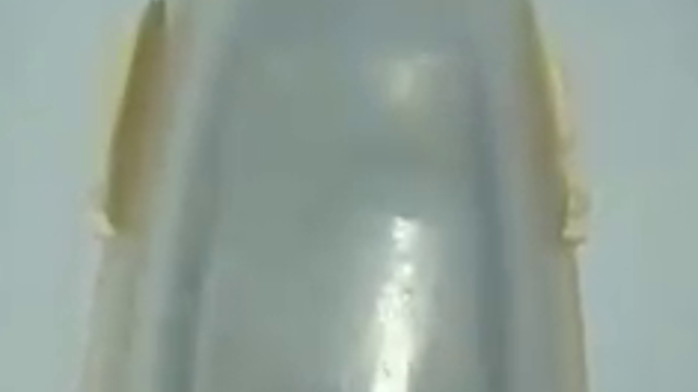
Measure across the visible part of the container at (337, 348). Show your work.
Actual span ≈ 16.0 cm
Opposite edges: (105, 247), (571, 247)
Apparent span = 571 - 105 = 466 px
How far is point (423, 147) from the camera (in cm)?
21.5
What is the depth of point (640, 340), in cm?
18.9
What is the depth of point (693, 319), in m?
0.19
